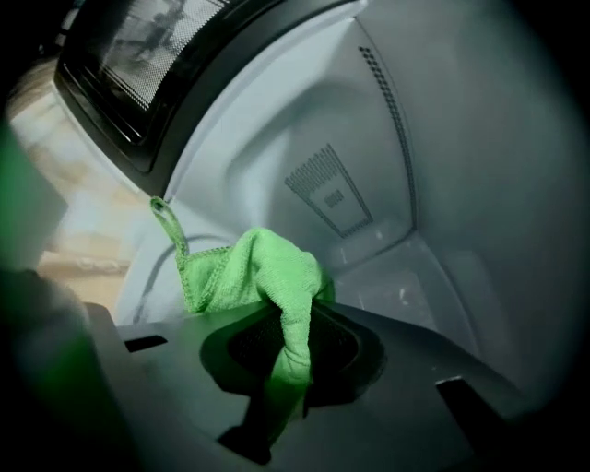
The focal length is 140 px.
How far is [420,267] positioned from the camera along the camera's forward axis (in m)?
0.164

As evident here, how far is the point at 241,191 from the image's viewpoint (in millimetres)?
114

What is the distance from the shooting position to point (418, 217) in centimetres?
15.0

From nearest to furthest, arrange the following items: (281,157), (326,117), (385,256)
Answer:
(326,117) < (281,157) < (385,256)

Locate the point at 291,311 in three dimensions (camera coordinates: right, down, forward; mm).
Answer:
(-3, 50, 83)

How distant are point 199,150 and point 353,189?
0.147 metres

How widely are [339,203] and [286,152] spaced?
8.6 cm

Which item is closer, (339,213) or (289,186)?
(289,186)

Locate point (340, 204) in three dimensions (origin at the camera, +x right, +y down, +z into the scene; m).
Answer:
(0.052, -0.034, 0.160)

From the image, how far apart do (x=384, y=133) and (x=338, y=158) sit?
0.045 metres

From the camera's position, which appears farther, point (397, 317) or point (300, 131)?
point (397, 317)

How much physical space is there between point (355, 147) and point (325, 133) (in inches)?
1.16

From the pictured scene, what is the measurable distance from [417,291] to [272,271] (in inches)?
8.34

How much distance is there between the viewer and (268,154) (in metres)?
0.100

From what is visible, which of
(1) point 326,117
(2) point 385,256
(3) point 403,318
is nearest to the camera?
(1) point 326,117

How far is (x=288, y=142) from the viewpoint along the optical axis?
97 mm

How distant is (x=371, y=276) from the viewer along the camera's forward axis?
0.690 ft

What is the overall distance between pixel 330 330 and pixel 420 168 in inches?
5.91

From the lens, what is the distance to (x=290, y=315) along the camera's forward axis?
0.270ft

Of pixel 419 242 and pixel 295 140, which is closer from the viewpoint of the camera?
pixel 295 140

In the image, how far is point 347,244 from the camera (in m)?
0.217

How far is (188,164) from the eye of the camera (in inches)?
3.19

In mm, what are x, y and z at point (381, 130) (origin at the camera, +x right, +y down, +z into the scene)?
(65, -79, 83)
